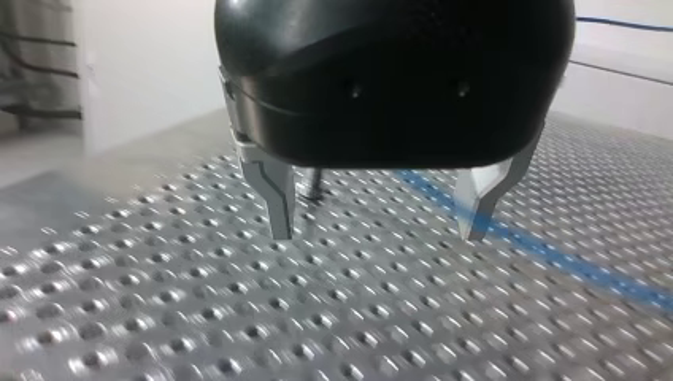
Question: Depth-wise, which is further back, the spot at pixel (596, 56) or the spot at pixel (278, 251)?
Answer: The spot at pixel (596, 56).

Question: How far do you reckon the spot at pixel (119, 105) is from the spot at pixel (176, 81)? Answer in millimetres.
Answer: Approx. 249 mm.

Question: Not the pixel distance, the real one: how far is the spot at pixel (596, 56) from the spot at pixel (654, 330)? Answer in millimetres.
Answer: Approx. 1002 mm.

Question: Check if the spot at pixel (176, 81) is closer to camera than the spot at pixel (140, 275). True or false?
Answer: False.

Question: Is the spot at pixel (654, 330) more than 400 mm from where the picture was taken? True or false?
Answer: False.

